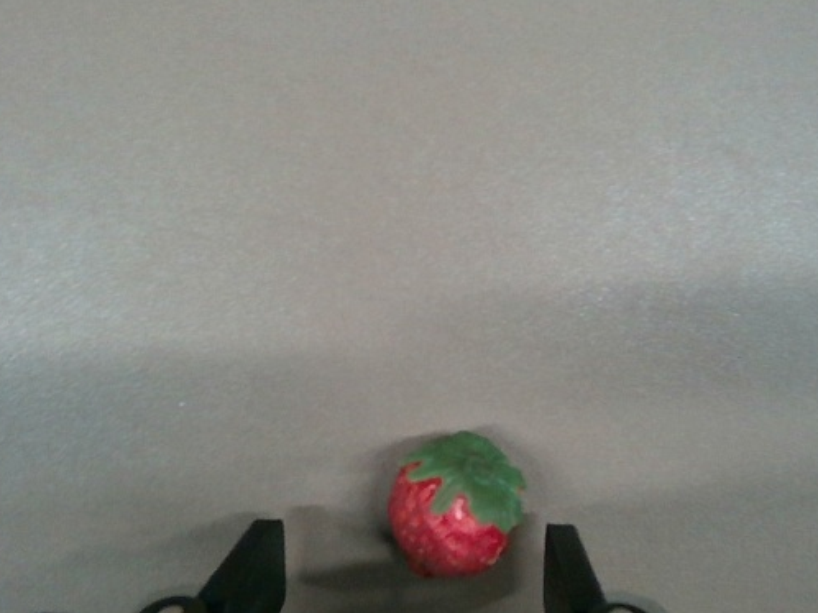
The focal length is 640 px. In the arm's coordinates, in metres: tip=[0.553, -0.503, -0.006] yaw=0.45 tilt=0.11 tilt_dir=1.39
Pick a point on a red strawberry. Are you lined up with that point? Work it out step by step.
Red strawberry: at (454, 508)
Spot straight below the gripper: (413, 574)
Error right in the picture ≈ 0.010 m
Error up in the picture ≈ 0.023 m
Picture right, in the arm's axes = (cos(yaw), sin(yaw)) = (cos(0.45), sin(0.45)) = (0.900, 0.435)
Picture up, in the arm's axes = (-sin(yaw), cos(yaw)) = (-0.435, 0.900)
Move = error right × picture right + error up × picture up = 0.010 × (0.900, 0.435) + 0.023 × (-0.435, 0.900) = (-0.001, 0.025) m
Target = tip + move = (0.553, -0.503) + (-0.001, 0.025) = (0.552, -0.478) m
Distance to move = √((-0.001)² + 0.025²) = 0.025 m
Lined up (within 0.02 m)? 0.025 ≥ 0.02, so no
